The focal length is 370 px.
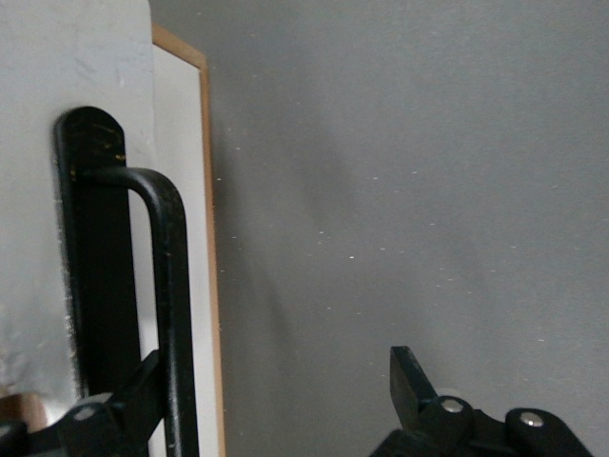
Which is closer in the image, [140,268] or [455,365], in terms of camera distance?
[140,268]

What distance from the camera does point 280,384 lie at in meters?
0.305

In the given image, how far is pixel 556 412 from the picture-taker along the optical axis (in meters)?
0.253

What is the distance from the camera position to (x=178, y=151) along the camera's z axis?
25.3cm

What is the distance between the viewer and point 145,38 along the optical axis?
0.175 meters

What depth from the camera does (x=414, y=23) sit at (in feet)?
0.793

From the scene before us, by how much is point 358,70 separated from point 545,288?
0.636 feet

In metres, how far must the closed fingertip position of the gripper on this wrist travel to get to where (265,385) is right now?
0.161

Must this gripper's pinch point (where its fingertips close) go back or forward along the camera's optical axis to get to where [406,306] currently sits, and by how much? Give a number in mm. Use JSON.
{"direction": "forward", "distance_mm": 105}

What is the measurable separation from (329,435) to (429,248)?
0.570ft

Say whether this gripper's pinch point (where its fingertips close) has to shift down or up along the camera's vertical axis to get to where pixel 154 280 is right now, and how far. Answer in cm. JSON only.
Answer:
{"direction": "up", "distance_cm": 4.6}

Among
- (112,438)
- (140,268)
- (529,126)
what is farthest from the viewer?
(529,126)

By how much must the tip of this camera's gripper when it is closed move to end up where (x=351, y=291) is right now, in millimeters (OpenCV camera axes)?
(44, -18, 114)

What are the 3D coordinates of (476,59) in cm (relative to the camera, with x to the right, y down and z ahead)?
(10.9, -11.1, 23.6)

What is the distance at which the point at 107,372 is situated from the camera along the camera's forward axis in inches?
5.88

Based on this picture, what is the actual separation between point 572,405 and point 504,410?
42 mm

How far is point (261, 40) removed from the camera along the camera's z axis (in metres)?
0.269

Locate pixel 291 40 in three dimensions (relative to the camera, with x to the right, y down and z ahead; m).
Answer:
(-0.011, -0.138, 0.264)

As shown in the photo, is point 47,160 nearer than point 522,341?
Yes

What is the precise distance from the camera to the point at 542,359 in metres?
0.250

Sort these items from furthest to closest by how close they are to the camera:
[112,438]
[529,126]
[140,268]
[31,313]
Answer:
[529,126] → [140,268] → [31,313] → [112,438]

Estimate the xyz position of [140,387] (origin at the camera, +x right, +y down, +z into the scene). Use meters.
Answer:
(-0.055, 0.051, 0.120)

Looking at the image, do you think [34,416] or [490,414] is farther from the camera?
[490,414]

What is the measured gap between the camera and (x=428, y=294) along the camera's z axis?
264mm

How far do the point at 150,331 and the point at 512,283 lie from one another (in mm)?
226

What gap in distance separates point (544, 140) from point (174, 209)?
0.229 meters

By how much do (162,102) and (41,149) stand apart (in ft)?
0.375
